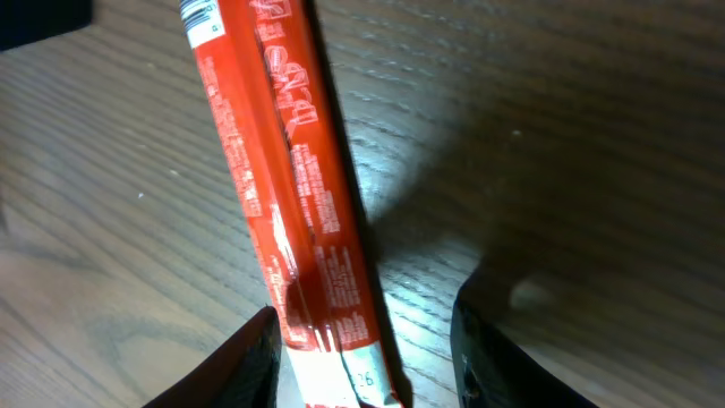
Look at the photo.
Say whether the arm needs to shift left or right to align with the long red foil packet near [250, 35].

Left.

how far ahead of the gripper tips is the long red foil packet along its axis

1.6 cm.

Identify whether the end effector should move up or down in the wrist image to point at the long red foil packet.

Up.

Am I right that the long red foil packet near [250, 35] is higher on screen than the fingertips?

Yes.

